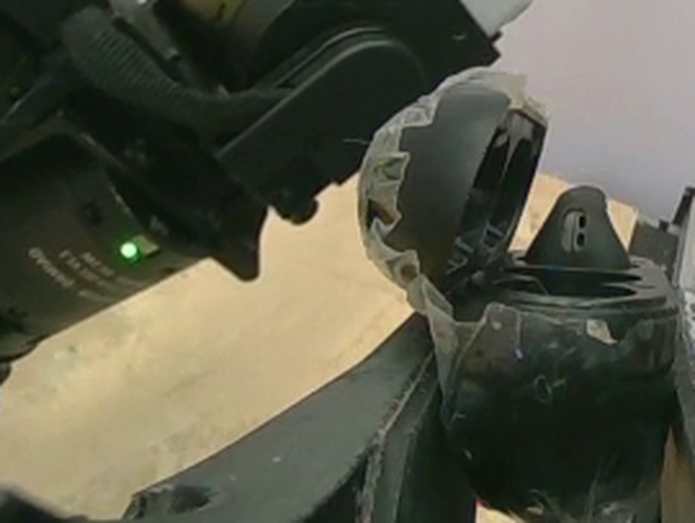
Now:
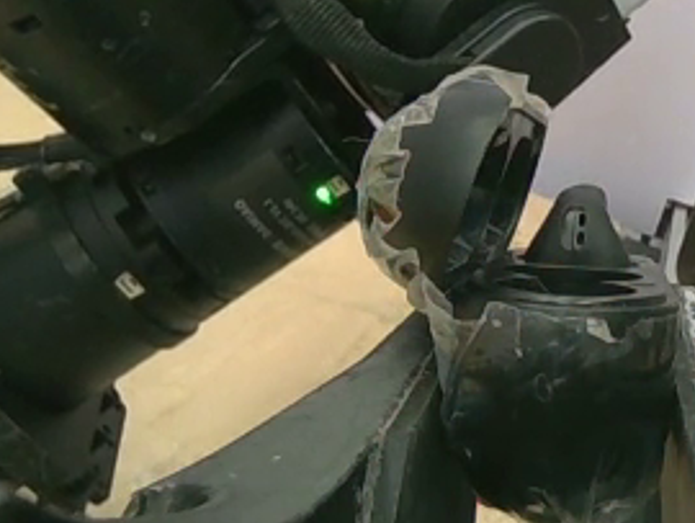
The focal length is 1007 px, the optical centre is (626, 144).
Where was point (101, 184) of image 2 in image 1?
moved
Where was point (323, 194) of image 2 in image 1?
moved
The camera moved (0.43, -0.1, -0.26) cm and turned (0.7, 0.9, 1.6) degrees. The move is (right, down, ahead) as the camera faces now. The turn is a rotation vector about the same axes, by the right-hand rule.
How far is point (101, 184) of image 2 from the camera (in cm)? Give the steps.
In image 1: it moved, so can't triangulate
Estimated depth ≈ 25.0 cm
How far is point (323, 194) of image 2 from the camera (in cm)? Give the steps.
In image 1: it moved, so can't triangulate
Estimated depth ≈ 26.2 cm
